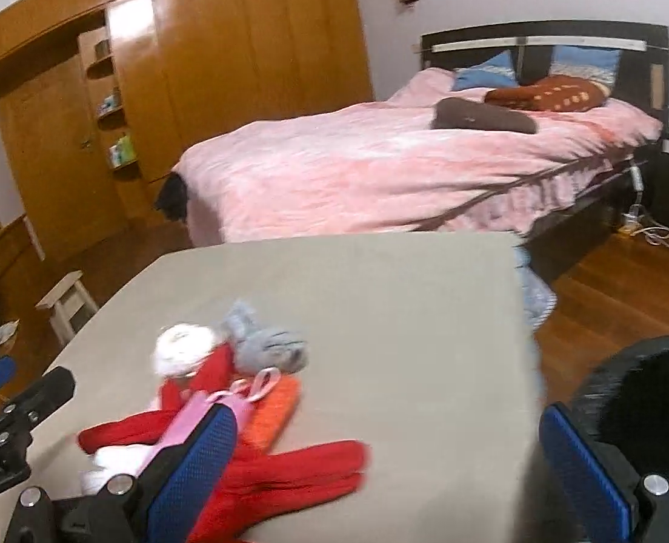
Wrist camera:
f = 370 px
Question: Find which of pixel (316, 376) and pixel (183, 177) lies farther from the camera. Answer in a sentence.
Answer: From the camera's viewpoint, the farther of pixel (316, 376) and pixel (183, 177) is pixel (183, 177).

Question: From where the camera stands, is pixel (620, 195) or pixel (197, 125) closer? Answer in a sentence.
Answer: Pixel (620, 195) and pixel (197, 125) differ in depth, and the closer of them is pixel (620, 195).

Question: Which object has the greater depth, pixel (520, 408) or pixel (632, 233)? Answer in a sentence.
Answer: Measured from the camera, the farther of pixel (520, 408) and pixel (632, 233) is pixel (632, 233).

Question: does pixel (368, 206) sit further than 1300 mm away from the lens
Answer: No

